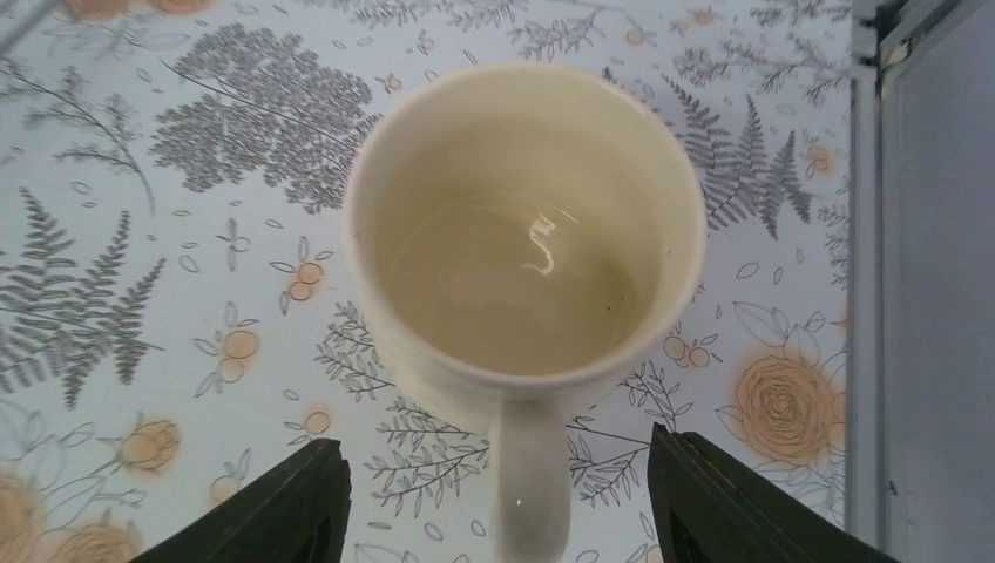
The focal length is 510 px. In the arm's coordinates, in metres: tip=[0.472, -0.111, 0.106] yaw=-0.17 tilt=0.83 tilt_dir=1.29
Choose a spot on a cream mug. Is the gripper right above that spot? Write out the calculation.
Cream mug: pixel (520, 164)
Spot straight below the gripper: (499, 468)
Offset right in the image ~ 0.008 m
Offset up in the image ~ 0.099 m
Image right, in the arm's axes = (cos(yaw), sin(yaw)) = (cos(-0.17), sin(-0.17)) = (0.986, -0.169)
Image up, in the arm's axes = (-sin(yaw), cos(yaw)) = (0.169, 0.986)
Move = offset right * image right + offset up * image up = 0.008 * (0.986, -0.169) + 0.099 * (0.169, 0.986) = (0.025, 0.096) m
Target = tip + move = (0.472, -0.111) + (0.025, 0.096) = (0.497, -0.015) m
Distance to move = sqrt(0.025**2 + 0.096**2) = 0.099 m
Lined up (within 0.02 m)? 0.099 >= 0.02, so no
